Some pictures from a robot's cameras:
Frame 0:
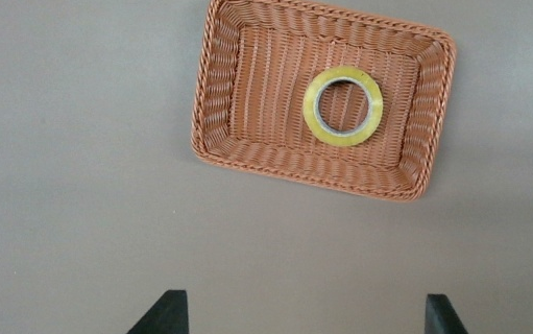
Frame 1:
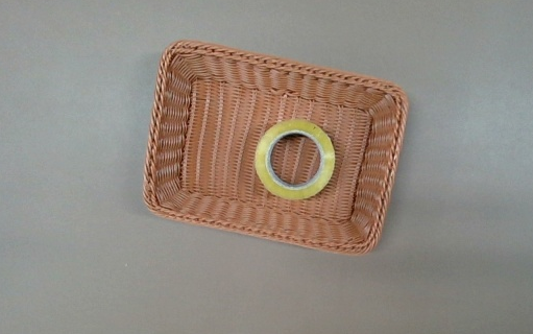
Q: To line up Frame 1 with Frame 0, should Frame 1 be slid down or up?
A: Up.
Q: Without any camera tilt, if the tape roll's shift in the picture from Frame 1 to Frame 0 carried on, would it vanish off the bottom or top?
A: Top.
